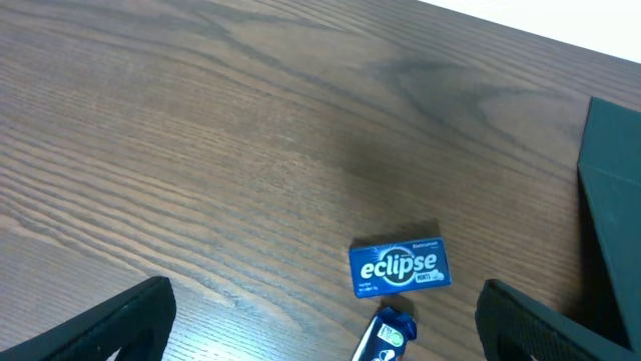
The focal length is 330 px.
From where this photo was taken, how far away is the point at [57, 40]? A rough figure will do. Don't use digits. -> Thirty-three centimetres
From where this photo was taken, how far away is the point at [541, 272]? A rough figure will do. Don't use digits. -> Twenty-eight centimetres
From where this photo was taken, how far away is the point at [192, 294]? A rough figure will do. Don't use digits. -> Twenty-seven centimetres
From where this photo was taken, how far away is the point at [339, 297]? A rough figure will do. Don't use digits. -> Twenty-seven centimetres
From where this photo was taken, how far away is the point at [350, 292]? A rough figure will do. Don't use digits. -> Twenty-seven centimetres
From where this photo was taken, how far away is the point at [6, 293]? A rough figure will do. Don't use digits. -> Twenty-seven centimetres
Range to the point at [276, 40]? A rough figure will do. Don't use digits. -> Thirty-three centimetres
